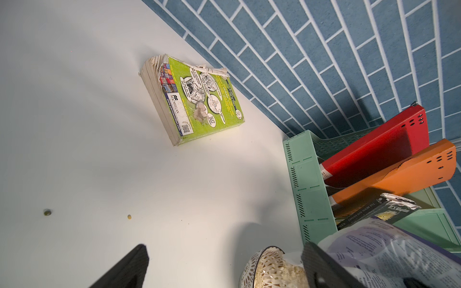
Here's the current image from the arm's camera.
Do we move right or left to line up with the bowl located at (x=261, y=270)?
Right.
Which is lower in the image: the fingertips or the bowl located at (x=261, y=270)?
The bowl located at (x=261, y=270).
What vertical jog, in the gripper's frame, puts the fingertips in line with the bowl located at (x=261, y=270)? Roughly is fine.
17 cm down.
